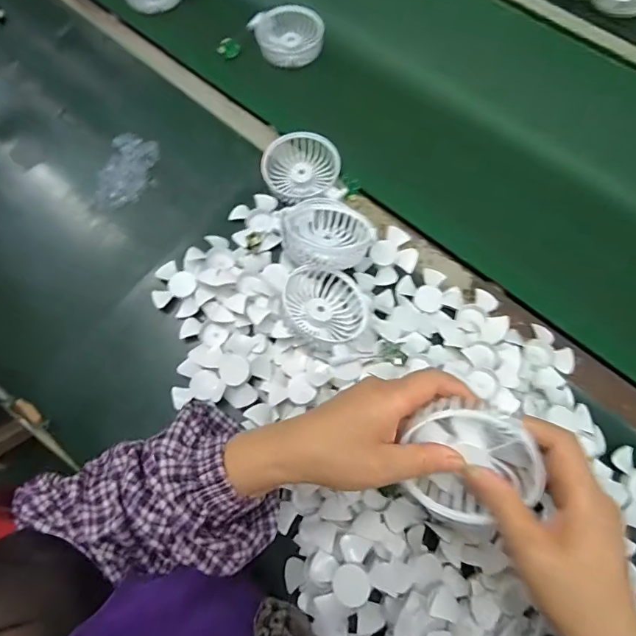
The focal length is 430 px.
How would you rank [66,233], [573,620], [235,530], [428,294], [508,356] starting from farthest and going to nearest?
[66,233] → [428,294] → [508,356] → [235,530] → [573,620]

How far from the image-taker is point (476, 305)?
0.458m

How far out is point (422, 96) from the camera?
31.76 inches

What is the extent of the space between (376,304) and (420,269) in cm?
6.9

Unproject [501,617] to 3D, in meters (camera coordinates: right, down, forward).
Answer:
(0.145, 0.236, 0.344)

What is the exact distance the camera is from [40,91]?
599 mm

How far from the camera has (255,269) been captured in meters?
0.485

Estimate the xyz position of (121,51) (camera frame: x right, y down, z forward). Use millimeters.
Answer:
(-278, -378, 602)

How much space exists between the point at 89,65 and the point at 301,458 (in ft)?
2.092

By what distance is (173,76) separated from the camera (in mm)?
592

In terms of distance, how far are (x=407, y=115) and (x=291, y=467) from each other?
765 mm

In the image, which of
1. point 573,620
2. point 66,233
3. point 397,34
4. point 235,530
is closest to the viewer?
point 573,620

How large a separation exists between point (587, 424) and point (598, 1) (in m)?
0.645

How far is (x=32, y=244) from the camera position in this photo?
53.3cm

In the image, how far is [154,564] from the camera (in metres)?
0.300

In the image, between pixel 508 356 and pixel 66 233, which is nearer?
pixel 508 356

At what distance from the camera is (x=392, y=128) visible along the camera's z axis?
2.778 ft

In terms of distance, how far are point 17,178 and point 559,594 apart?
2.293 ft

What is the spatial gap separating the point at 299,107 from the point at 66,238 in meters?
0.490

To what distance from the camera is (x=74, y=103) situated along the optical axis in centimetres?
58.4

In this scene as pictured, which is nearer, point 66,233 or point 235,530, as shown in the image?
point 235,530

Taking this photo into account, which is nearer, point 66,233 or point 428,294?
point 428,294

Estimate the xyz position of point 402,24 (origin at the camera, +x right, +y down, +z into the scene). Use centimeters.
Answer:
(14.5, -50.6, 73.3)
